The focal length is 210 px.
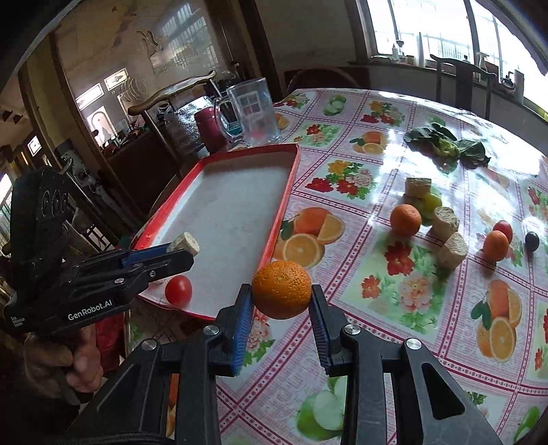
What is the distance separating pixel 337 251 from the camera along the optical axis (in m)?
0.22

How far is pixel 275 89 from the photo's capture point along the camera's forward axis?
5.151 feet

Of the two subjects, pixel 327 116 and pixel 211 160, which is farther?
pixel 327 116

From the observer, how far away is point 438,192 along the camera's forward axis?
231mm

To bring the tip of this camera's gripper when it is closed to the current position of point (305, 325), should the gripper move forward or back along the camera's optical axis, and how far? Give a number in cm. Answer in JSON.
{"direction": "forward", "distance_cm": 4.4}

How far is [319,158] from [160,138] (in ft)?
2.09

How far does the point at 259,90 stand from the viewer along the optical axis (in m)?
0.33

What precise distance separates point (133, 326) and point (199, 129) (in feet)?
1.73

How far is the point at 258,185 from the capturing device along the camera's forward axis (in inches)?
12.84

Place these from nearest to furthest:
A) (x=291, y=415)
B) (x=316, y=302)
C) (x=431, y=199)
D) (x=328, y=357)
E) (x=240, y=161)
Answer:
(x=328, y=357) < (x=316, y=302) < (x=291, y=415) < (x=431, y=199) < (x=240, y=161)

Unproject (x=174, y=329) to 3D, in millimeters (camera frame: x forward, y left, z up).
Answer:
(195, 115, -103)

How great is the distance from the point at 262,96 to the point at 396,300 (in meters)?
0.39

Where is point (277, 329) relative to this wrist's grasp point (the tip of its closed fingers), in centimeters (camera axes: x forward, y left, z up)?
(4.7, 0.2, -4.7)

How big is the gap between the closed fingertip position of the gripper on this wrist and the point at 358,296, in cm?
8.8

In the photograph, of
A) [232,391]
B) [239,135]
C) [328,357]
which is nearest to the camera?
[328,357]

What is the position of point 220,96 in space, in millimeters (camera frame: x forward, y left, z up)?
(798, 277, 650)

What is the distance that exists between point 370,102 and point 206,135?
0.45 metres

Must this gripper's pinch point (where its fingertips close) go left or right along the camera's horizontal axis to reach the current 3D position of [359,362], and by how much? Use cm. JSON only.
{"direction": "right", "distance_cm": 2.5}

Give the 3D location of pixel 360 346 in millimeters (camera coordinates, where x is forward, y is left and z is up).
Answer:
(64, -29, -40)

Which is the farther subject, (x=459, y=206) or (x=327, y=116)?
(x=327, y=116)

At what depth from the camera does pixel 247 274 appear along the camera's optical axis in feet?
0.72

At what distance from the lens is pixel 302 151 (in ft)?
1.24

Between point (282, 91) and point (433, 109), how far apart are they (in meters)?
1.66

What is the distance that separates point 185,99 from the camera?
2.218ft

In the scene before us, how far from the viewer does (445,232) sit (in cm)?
17.6

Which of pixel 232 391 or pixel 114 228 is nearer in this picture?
pixel 232 391

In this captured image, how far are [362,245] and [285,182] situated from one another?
0.515 ft
